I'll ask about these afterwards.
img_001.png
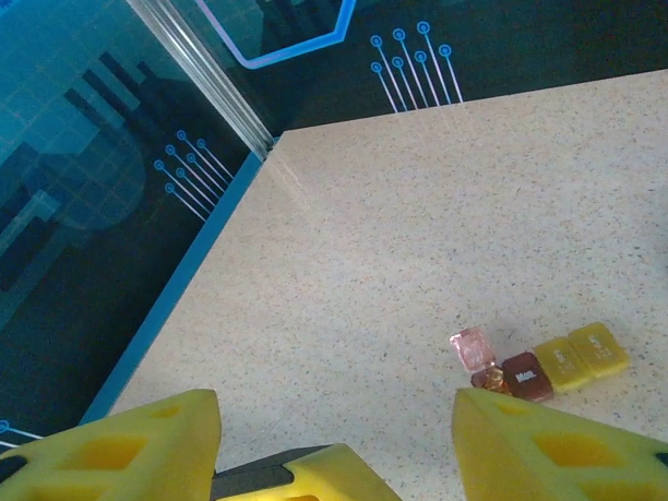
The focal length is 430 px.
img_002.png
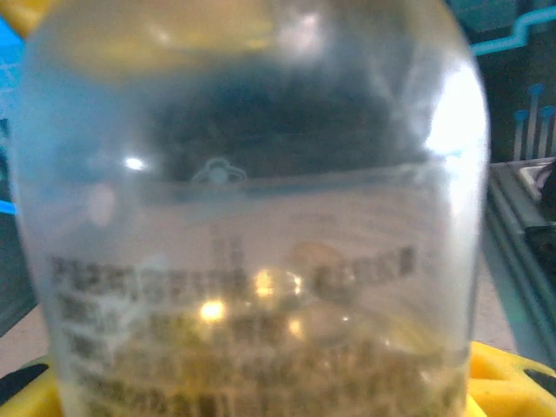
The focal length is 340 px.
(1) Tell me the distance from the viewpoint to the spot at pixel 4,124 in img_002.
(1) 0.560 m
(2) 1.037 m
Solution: 1
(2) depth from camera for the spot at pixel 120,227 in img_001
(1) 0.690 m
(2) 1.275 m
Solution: 1
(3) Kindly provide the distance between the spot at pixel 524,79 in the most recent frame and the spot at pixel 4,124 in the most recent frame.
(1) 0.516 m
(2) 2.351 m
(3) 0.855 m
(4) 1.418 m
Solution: 3
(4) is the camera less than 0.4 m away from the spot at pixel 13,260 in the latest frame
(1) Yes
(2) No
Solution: 2
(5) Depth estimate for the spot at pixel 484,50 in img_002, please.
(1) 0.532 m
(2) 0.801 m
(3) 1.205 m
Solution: 1
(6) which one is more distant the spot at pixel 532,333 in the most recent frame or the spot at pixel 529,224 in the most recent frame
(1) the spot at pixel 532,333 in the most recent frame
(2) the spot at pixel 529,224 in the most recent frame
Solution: 2
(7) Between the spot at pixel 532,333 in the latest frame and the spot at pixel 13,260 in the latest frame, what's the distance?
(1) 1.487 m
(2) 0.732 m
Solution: 2
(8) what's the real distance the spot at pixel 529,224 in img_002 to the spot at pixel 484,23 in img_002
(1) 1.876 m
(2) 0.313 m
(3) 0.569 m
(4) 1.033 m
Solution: 2
